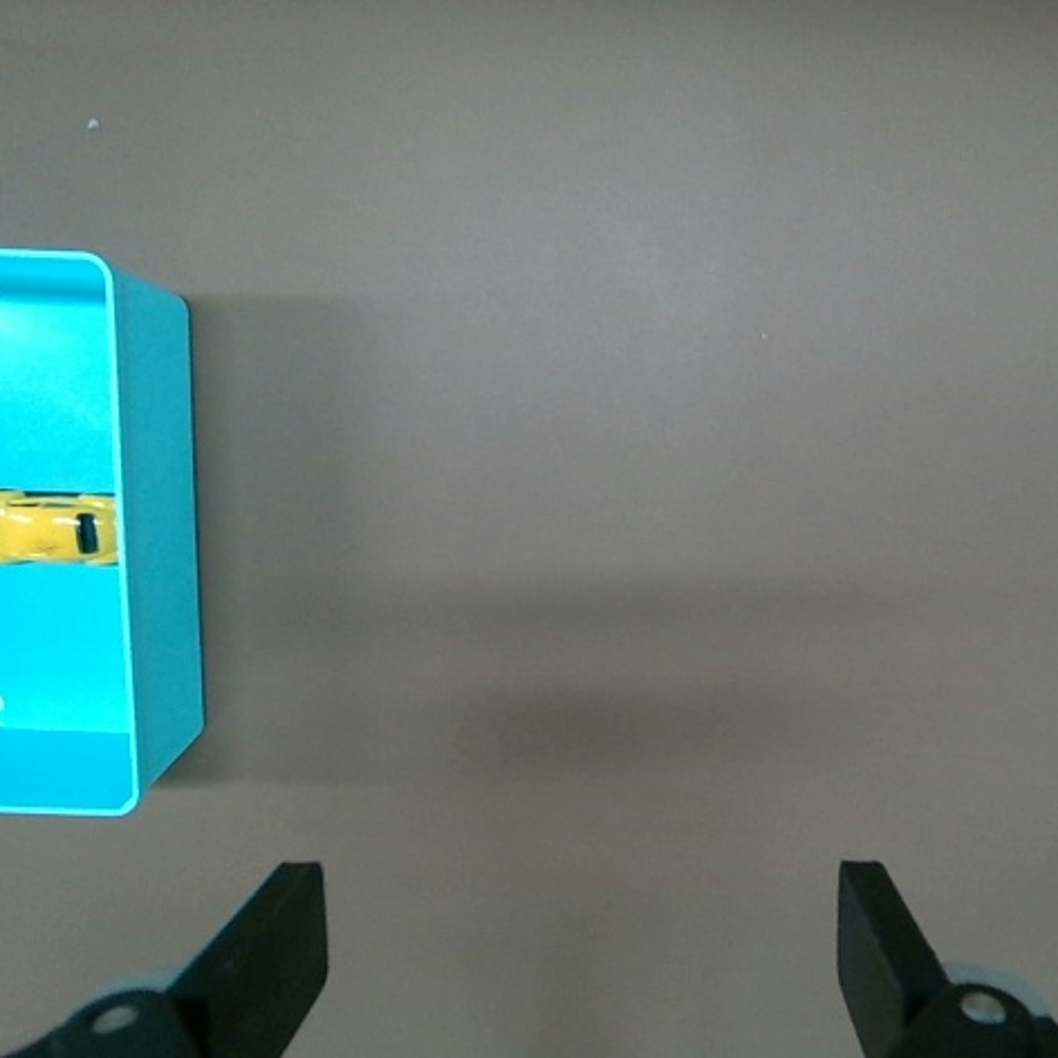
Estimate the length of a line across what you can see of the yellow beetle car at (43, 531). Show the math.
Actual size ≈ 4.6 cm
Endpoints: (43, 492), (43, 561)
Apparent size = 561 - 492 = 69 px
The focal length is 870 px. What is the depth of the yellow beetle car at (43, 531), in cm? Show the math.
Depth = focal length × actual size / apparent size = 870 × 4.6 / 69 = 58.0 cm
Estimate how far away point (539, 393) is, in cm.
57.2
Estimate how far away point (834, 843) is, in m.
0.627
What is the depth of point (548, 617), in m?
0.597
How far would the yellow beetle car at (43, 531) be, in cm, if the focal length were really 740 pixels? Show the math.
Depth = focal length × actual size / apparent size = 740 × 4.6 / 69 = 49.3 cm
